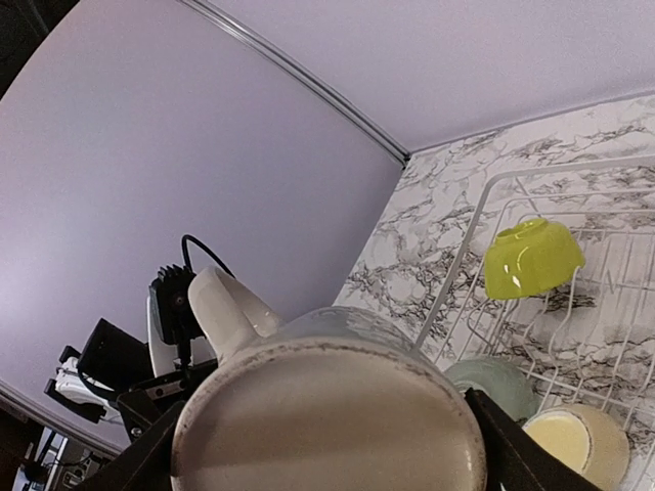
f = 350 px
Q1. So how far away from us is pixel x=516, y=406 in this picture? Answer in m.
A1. 0.26 meters

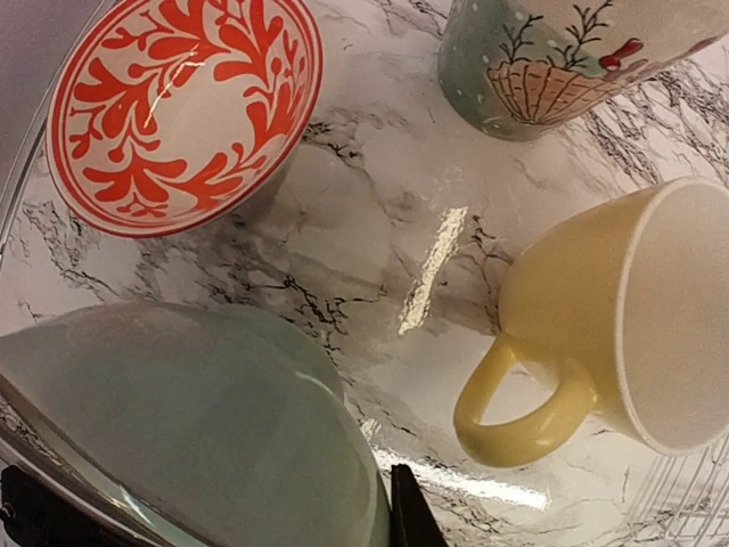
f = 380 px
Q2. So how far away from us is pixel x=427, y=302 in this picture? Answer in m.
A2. 0.18 meters

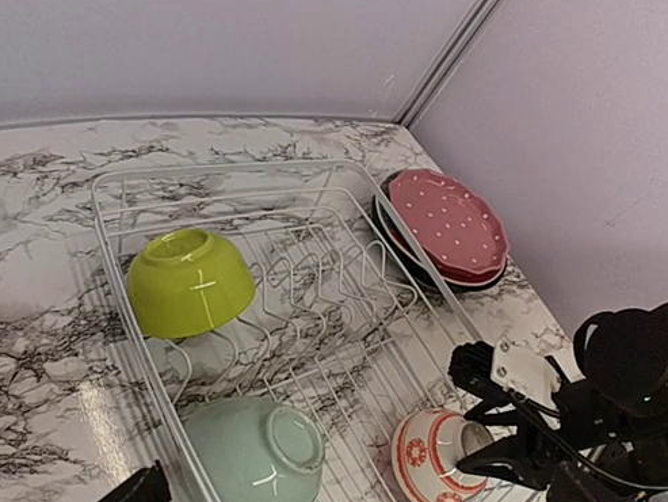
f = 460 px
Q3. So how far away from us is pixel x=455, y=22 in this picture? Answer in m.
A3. 0.79 meters

